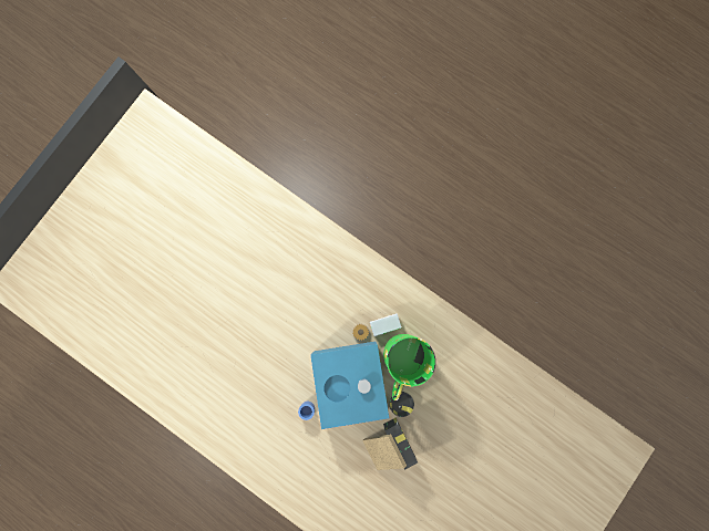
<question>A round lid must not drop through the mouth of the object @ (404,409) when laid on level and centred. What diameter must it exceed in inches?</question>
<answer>2.0</answer>
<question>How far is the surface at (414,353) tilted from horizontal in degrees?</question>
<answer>0</answer>
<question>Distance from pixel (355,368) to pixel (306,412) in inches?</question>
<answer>6.5</answer>
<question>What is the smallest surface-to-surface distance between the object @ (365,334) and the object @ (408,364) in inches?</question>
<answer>1.8</answer>
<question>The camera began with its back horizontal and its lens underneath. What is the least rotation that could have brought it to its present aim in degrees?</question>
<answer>5</answer>
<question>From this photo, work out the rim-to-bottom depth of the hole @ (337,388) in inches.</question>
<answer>0.5</answer>
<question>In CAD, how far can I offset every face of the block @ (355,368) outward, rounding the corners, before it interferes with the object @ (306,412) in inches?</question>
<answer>0.6</answer>
